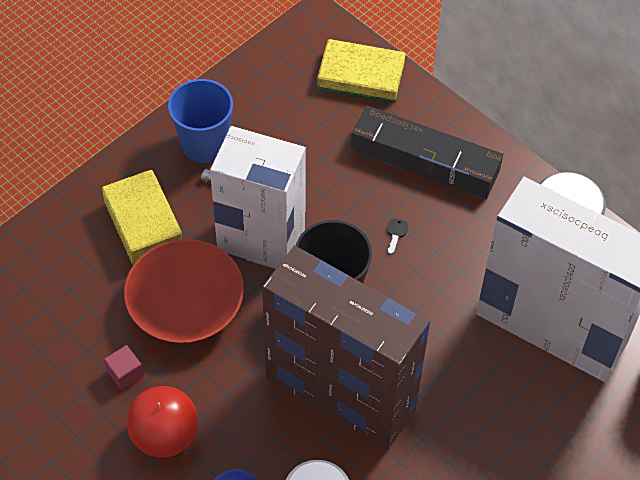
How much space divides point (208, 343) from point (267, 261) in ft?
0.39

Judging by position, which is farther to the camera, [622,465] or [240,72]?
[240,72]

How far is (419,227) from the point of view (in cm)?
167.2

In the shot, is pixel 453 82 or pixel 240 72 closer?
pixel 240 72

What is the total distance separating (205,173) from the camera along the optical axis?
1.69m

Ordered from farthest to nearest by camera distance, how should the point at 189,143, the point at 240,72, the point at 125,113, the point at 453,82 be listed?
the point at 125,113, the point at 453,82, the point at 240,72, the point at 189,143

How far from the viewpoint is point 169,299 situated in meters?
1.61

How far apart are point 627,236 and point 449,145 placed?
1.070 feet

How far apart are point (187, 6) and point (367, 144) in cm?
108.9

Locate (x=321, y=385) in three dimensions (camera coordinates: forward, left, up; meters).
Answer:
(1.493, -0.002, -0.154)

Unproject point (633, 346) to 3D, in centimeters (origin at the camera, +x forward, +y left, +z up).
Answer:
(159.2, -35.3, -12.0)

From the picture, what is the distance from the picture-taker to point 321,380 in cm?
148.3

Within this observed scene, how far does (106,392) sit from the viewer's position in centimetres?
155.3

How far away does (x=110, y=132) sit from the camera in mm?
2536

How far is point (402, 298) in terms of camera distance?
5.318 ft

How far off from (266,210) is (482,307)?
10.60 inches

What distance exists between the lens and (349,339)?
4.498 ft
